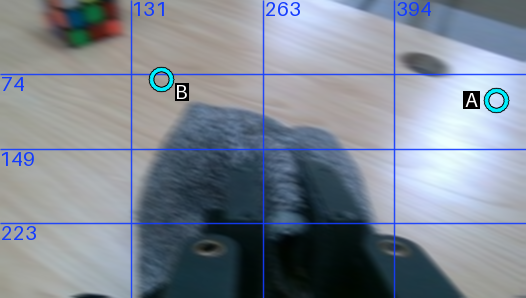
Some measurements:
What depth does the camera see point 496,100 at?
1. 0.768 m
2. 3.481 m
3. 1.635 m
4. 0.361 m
4

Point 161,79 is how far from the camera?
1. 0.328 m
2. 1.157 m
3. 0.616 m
1

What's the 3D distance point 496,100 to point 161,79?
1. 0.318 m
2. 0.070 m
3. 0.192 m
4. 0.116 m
1

